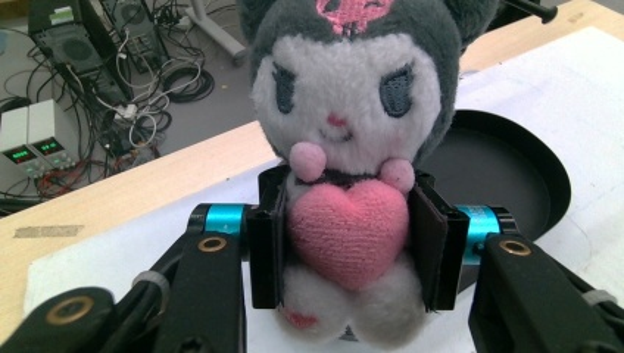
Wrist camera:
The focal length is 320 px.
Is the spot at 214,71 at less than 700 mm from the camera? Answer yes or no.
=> no
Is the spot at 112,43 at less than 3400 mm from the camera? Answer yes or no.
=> yes
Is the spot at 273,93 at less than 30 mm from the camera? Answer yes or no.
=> no
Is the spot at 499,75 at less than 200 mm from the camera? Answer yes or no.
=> no
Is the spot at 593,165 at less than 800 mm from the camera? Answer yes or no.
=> yes
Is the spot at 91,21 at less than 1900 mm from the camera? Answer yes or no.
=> yes
